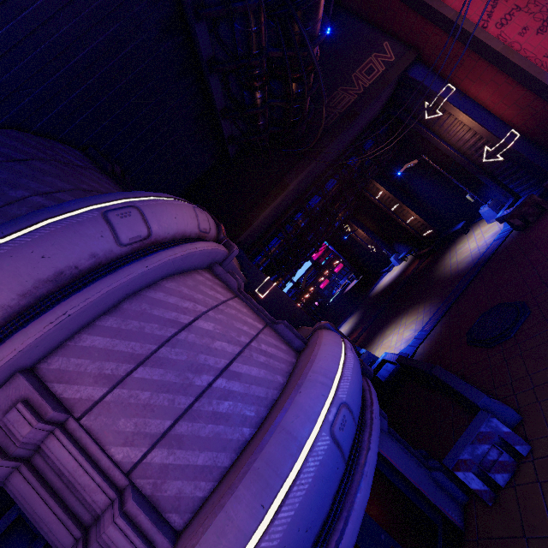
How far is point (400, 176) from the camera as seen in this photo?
69.4ft

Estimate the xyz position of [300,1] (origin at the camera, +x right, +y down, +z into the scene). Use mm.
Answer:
(643, -6714, 6746)

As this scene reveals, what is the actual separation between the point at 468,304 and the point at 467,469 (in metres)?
7.92

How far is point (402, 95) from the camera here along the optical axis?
50.3 ft

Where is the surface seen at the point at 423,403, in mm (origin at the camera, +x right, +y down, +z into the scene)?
(5121, 4446, 9391)

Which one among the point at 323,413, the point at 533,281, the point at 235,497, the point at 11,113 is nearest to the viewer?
the point at 235,497

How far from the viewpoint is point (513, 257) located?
38.1 ft

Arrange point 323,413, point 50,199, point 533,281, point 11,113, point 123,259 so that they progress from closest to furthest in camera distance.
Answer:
point 323,413, point 123,259, point 50,199, point 11,113, point 533,281

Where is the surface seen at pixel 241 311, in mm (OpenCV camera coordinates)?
(-716, 831, 6113)

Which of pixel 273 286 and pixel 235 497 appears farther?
pixel 273 286

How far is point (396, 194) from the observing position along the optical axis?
22.2 m

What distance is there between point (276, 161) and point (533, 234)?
37.9 ft

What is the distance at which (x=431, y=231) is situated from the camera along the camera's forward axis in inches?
885

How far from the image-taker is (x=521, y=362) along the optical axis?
290 inches

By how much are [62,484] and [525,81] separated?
1910 centimetres

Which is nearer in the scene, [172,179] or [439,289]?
[172,179]

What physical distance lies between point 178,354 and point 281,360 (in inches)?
82.2

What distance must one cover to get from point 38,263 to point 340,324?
30.0 meters

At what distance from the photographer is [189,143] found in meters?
10.7

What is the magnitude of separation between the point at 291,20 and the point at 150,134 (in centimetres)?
534

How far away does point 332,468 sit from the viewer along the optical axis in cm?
353

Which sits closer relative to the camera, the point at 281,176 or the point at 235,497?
the point at 235,497

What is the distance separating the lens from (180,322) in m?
4.78
